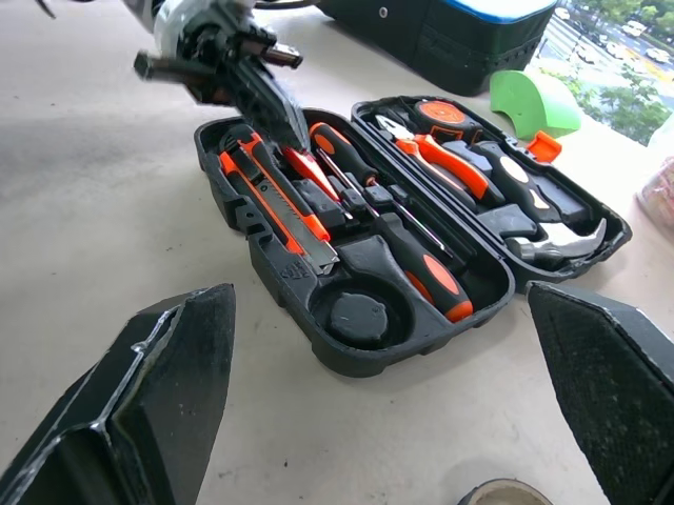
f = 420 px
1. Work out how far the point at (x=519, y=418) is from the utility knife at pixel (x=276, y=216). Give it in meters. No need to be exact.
0.19 m
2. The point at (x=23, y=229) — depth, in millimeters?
261 mm
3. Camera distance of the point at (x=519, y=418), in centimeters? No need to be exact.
22 cm
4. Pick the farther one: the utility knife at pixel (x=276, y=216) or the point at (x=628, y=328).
the utility knife at pixel (x=276, y=216)
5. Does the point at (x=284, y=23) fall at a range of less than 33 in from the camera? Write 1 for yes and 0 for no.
1
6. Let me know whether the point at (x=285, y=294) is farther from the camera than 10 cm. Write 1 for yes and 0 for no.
1
